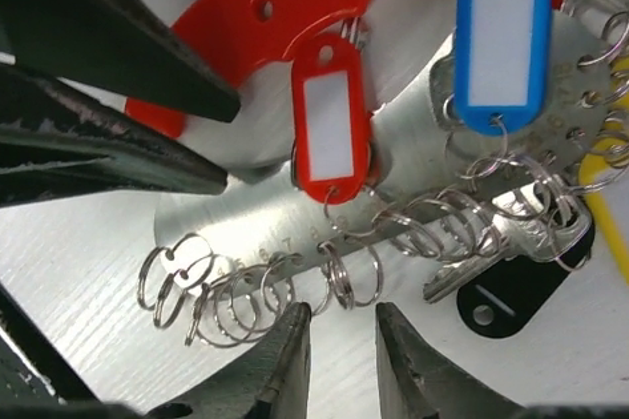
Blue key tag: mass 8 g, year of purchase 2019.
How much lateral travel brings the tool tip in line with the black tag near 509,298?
1.9 inches right

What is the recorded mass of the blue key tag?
The recorded mass of the blue key tag is 8 g.

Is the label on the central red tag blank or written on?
Blank

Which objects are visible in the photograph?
The photograph shows a curved metal plate, metal rings, red, blue and yellow plastic tags, a key with a black head, a red plastic object and dark gripper jaws on a pale surface.

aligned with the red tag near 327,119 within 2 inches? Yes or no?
yes

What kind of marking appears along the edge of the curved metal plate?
Stamped numbers

